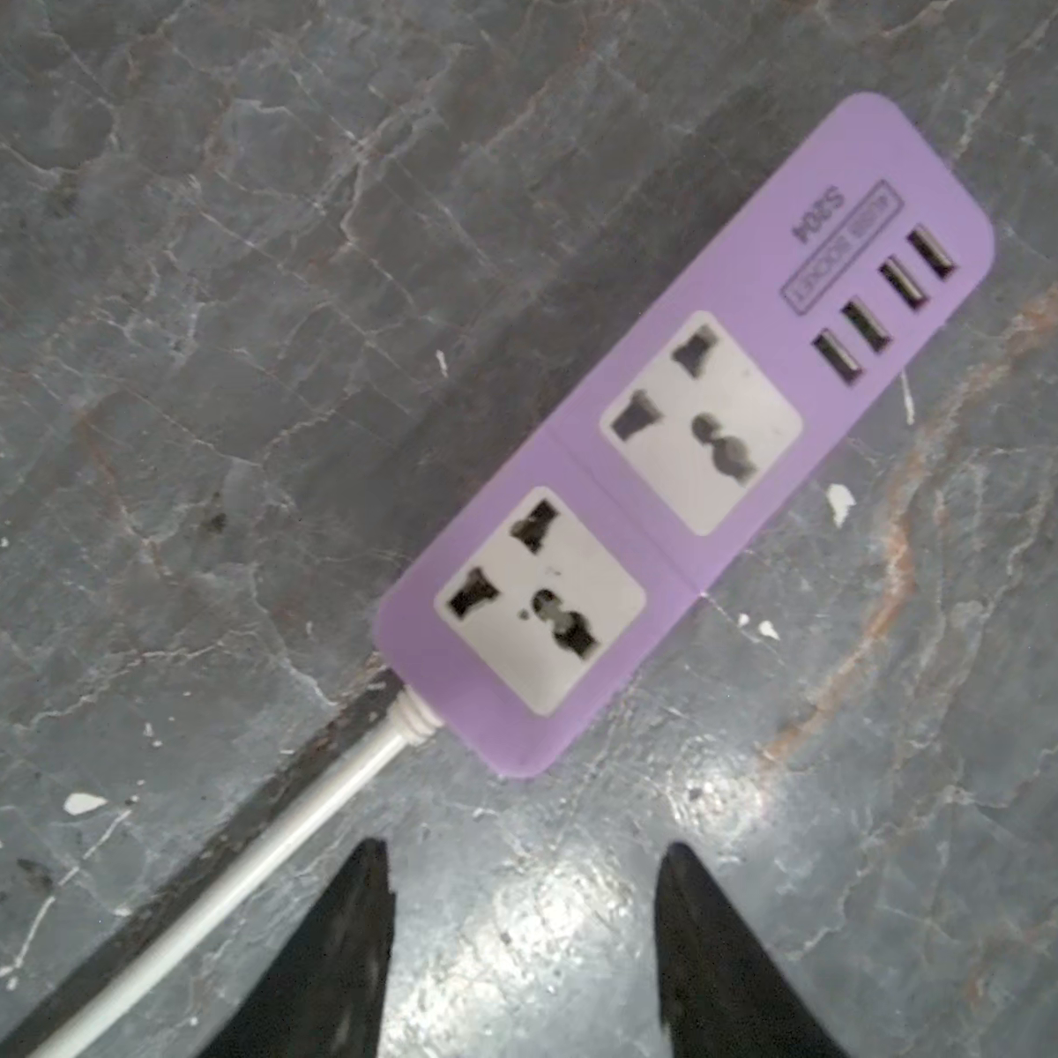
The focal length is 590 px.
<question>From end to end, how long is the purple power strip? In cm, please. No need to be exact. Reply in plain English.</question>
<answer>Around 16cm long.</answer>
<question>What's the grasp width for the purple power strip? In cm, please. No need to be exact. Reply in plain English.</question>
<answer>I'd put it at 5cm.</answer>
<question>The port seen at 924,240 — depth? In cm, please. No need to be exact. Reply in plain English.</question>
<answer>Depth: 14cm.</answer>
